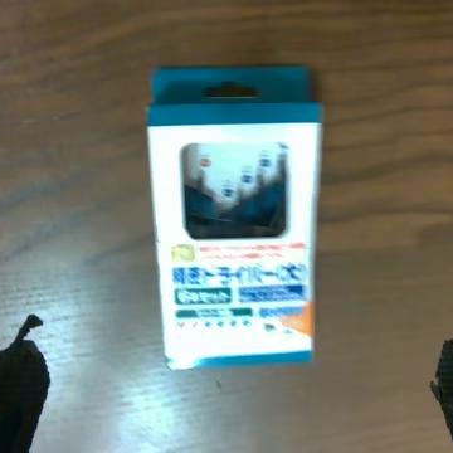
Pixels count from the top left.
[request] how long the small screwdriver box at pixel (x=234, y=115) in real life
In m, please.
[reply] Looks like 0.147 meters.
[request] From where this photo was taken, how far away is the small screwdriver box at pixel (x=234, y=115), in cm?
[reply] I'd estimate 18.0 centimeters.
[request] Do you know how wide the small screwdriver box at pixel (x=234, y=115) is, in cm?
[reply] It measures about 7.5 centimeters.
